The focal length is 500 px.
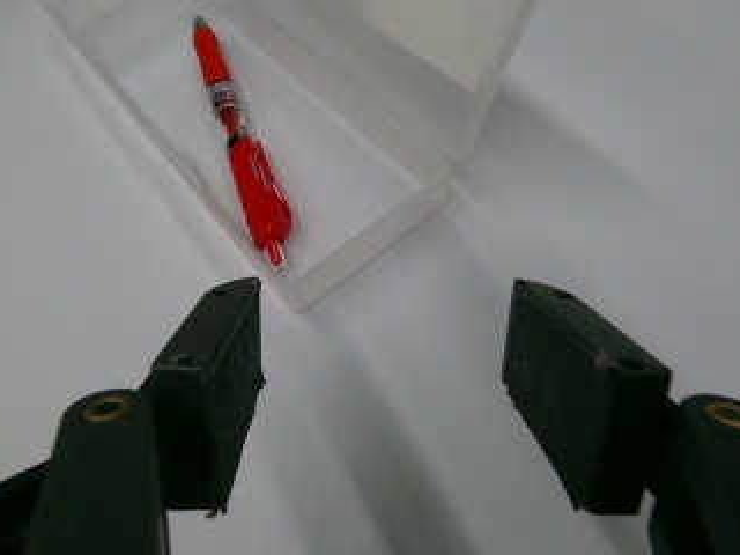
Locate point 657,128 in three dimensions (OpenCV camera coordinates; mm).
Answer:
(106, -55, 193)

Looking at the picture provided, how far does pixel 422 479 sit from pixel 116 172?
0.170m

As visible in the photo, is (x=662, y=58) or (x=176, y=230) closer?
(x=176, y=230)

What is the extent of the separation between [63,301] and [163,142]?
0.075 metres

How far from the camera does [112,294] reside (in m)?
0.177

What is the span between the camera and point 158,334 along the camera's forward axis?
168 millimetres

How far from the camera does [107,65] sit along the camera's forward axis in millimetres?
238

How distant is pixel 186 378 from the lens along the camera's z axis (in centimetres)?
6.7

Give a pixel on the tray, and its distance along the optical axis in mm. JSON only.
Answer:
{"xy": [239, 149], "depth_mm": 190}

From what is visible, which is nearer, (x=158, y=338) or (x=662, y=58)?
(x=158, y=338)

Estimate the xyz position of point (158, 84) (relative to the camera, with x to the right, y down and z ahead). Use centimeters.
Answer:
(-9.9, -9.0, 22.8)

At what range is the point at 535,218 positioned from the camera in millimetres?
179

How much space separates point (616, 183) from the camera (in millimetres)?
183

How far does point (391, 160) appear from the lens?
195 mm

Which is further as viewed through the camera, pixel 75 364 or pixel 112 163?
pixel 112 163

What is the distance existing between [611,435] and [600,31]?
8.05 inches

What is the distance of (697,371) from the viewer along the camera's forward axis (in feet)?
0.496

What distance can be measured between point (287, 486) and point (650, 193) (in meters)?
0.155
